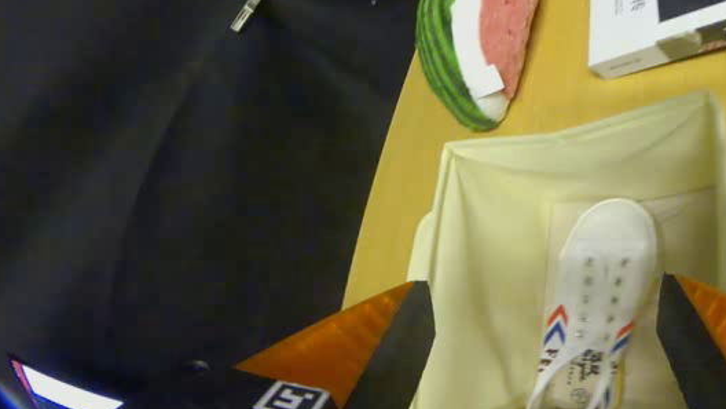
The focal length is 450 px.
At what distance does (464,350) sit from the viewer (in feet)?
1.07

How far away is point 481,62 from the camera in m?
0.45

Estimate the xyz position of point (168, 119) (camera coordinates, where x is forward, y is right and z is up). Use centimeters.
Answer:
(89.9, -43.4, 17.2)

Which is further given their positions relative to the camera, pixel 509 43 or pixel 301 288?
pixel 301 288

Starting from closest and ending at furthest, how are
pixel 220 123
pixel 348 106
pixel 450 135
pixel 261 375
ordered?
pixel 261 375 < pixel 450 135 < pixel 220 123 < pixel 348 106

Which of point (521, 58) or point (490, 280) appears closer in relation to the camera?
point (490, 280)

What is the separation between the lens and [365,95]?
1101 mm

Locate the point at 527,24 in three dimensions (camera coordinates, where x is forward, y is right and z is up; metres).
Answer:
(0.475, 0.189, 0.249)

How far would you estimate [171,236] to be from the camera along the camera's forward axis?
919mm

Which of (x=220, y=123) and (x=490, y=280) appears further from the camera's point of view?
(x=220, y=123)

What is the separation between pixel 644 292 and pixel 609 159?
0.15 metres

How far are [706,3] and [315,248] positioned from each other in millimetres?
960

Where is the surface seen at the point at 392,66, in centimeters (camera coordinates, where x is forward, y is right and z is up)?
(106.7, 6.1, 38.2)

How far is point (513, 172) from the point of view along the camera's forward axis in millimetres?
331

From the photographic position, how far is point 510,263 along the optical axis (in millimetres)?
372

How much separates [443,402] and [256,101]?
2.775 feet

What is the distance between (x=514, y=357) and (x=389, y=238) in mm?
311

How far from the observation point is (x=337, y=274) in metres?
1.10

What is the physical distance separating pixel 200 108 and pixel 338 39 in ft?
1.23

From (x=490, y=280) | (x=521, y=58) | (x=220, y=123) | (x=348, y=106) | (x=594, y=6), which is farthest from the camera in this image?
(x=348, y=106)

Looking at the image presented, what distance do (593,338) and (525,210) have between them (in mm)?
146

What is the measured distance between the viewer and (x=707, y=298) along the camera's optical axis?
0.347ft

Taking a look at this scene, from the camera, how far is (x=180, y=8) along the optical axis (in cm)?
86.7
